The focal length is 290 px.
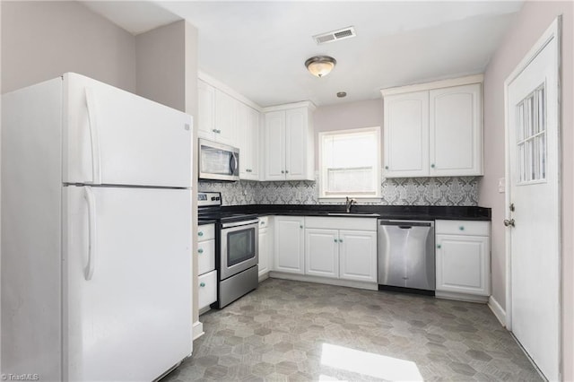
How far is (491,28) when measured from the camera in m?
2.31

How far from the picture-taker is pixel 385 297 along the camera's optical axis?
3154 mm

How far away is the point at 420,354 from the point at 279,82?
2955 mm

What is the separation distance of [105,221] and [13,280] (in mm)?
606

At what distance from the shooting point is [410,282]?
321cm

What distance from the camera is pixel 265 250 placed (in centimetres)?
374

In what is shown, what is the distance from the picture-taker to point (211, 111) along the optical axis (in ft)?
10.5

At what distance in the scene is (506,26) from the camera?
228 centimetres

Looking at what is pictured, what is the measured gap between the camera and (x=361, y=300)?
305 centimetres

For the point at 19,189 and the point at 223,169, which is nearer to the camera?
the point at 19,189

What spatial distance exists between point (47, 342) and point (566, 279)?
2.54 metres

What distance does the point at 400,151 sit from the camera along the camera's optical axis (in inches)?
140

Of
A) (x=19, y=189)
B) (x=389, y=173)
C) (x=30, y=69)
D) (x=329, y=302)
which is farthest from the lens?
(x=389, y=173)

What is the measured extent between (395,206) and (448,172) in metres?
0.79

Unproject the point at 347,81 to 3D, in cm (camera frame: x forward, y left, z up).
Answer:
(336, -70, 128)

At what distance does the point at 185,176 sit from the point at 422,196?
3.07 m

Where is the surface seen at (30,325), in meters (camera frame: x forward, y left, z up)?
(1.38, 1.22, -0.64)

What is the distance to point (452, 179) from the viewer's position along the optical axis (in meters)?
3.60

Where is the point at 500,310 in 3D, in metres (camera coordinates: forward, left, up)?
(2.55, -1.88, -1.06)

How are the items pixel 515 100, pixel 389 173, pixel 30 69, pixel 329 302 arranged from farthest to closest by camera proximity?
pixel 389 173 > pixel 329 302 > pixel 515 100 > pixel 30 69

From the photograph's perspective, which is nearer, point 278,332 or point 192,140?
point 192,140

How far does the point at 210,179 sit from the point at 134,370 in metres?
2.08

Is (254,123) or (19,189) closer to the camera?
(19,189)
